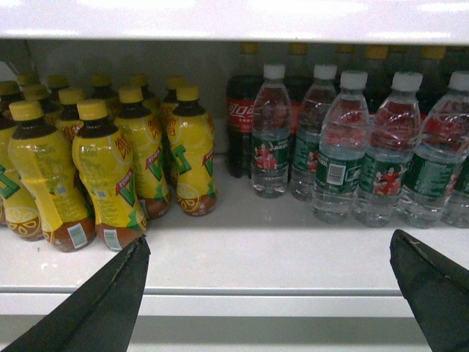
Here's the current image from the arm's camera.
**Could you work out how far sideways the hand needs to shift to line up with the white cap at (404, 81)?
A. left: 7.5 inches B. right: 7.5 inches**
B

**Tell me the along-axis distance from the gripper's tips to the white cap at (404, 81).
A. 11.5 inches B. 7.2 inches C. 4.5 inches D. 18.5 inches**
A

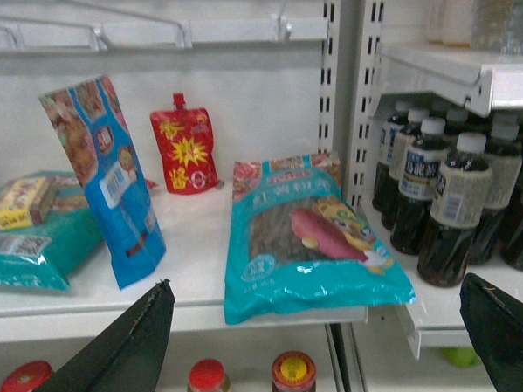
**Could you work out how far sideways the hand needs to shift to line up with the white cap at (470, 141)?
A. left: 8.3 inches B. right: 8.3 inches**
B

**Tell me the along-axis distance from the gripper's tips to the white cap at (470, 141).
A. 27.2 inches B. 12.6 inches**
B

